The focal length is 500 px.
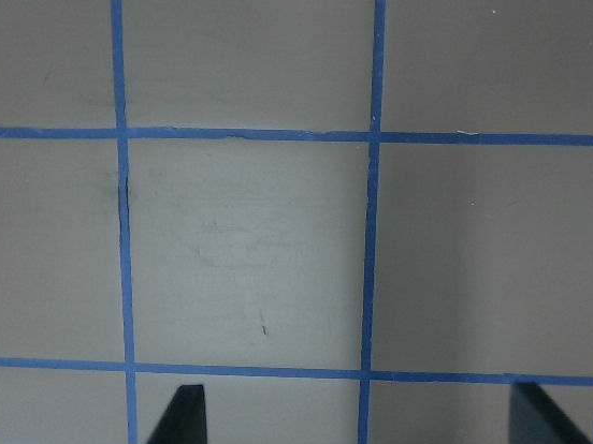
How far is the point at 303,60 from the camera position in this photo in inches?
17.93

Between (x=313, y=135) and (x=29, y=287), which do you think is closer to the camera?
(x=313, y=135)

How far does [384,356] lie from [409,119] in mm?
235

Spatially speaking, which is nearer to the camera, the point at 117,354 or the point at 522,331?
the point at 522,331

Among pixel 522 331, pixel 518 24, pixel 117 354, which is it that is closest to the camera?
pixel 518 24

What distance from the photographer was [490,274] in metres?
0.48

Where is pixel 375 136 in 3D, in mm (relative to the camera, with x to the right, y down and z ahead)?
(74, -80, 462)

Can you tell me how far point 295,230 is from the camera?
18.99 inches

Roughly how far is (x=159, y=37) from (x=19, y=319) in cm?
31.6

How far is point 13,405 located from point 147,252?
0.740 ft

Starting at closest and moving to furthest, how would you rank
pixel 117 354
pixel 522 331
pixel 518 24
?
pixel 518 24 → pixel 522 331 → pixel 117 354

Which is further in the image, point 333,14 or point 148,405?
point 148,405

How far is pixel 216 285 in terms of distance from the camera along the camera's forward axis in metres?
0.50

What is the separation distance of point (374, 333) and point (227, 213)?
0.19 m

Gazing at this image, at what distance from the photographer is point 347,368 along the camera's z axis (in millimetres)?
502

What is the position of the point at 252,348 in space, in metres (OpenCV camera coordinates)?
(-0.044, 0.127, 0.506)

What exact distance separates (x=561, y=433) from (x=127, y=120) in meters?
0.45

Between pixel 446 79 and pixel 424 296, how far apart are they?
8.16 inches

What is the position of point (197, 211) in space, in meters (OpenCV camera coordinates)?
(-0.096, -0.010, 0.486)

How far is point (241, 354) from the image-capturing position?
508mm

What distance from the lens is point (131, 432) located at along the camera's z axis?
0.53 m

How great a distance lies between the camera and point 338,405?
1.672 ft

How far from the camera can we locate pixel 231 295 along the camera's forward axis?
0.50 metres
